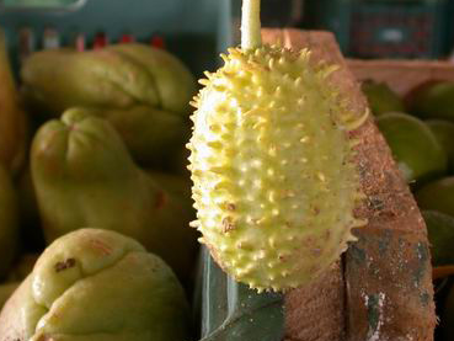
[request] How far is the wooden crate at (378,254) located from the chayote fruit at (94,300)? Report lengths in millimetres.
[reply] That's roughly 108mm.
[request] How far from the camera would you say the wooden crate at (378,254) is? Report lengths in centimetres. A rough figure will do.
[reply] Roughly 46cm.
